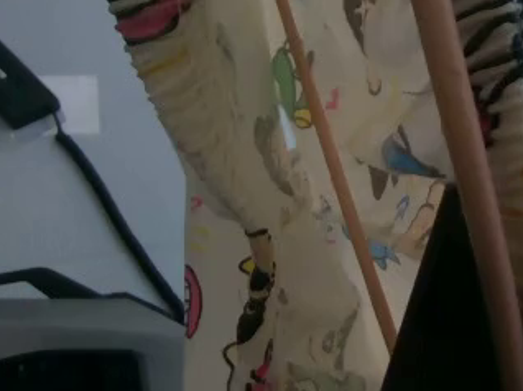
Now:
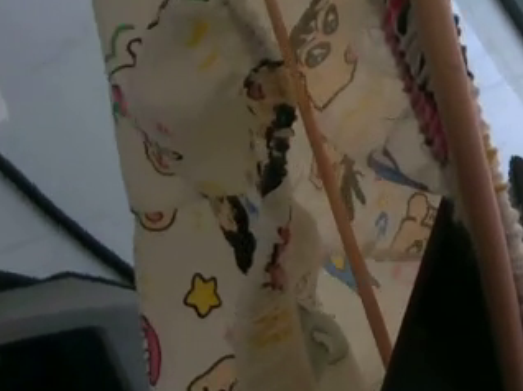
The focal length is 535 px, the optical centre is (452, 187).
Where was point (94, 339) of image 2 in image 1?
[132, 363]
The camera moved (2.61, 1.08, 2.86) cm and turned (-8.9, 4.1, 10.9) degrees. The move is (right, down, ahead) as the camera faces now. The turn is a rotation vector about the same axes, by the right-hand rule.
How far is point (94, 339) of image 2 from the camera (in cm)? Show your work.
Match in image 1: (132, 363)
Lens distortion: too large to triangulate
Depth: about 61.3 cm
